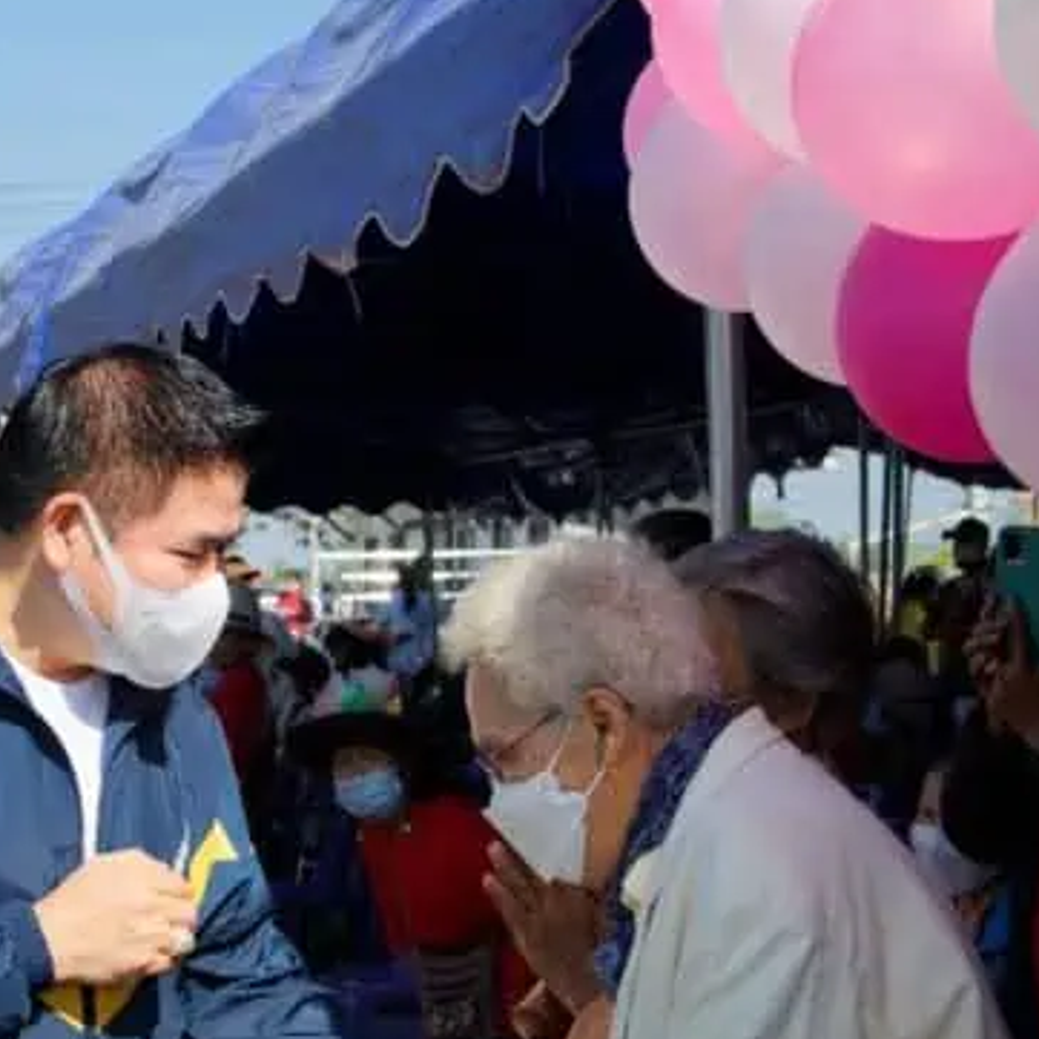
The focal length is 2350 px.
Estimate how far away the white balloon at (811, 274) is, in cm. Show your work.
Endpoints: (815, 174), (788, 361)
Actual size ≈ 23.9 cm
Size in pixels = √((815 − 788)² + (361 − 174)²) = 189 px
Distance = focal length × actual size ÷ size in pixels = 2350 × 23.9 ÷ 189 = 297.2 cm
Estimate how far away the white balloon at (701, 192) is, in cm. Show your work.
Endpoints: (680, 104), (680, 295)
Actual size ≈ 26.3 cm
Size in pixels = 295 − 104 = 191 px
Distance = focal length × actual size ÷ size in pixels = 2350 × 26.3 ÷ 191 = 323.6 cm
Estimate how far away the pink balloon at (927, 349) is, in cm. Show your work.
Endpoints: (924, 239), (924, 458)
Actual size ≈ 26.1 cm
Size in pixels = 458 − 239 = 219 px
Distance = focal length × actual size ÷ size in pixels = 2350 × 26.1 ÷ 219 = 280.1 cm
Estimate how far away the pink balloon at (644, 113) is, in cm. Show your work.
Endpoints: (656, 62), (633, 165)
Actual size ≈ 15.3 cm
Size in pixels = √((656 − 633)² + (165 − 62)²) = 106 px
Distance = focal length × actual size ÷ size in pixels = 2350 × 15.3 ÷ 106 = 339.2 cm
